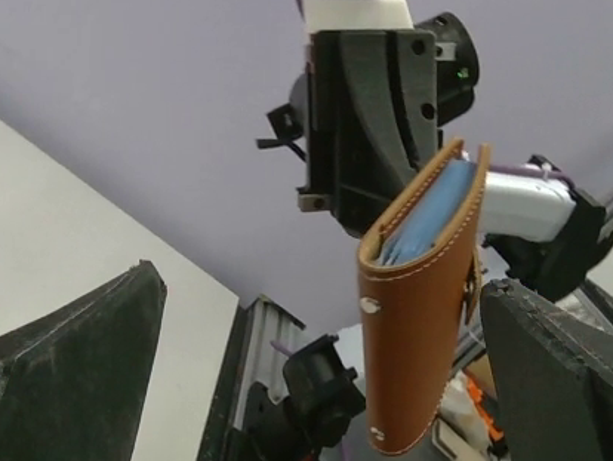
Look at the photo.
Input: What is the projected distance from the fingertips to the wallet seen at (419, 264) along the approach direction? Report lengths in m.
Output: 0.013
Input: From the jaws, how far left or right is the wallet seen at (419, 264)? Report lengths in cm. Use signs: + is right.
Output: 2.7
